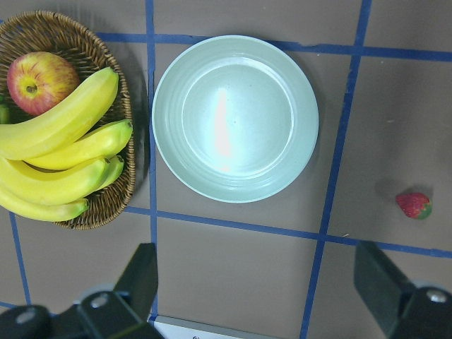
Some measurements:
the plate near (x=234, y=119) gripper-relative location: Left by 1.3 cm; up by 4.7 cm; forward by 25.6 cm.
